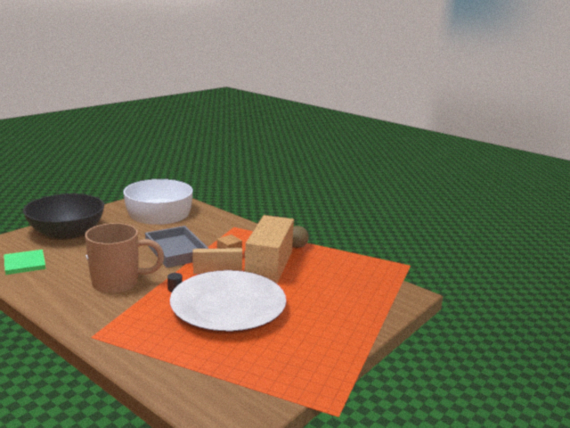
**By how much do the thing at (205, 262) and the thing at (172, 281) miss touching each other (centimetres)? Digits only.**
4.5

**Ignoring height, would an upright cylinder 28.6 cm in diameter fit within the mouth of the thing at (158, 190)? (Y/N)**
N

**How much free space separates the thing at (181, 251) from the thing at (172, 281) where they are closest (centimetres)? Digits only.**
6.5

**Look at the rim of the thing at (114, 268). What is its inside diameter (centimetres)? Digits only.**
7.7

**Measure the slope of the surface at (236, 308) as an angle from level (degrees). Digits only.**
0

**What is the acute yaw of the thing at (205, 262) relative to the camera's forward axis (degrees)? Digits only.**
81

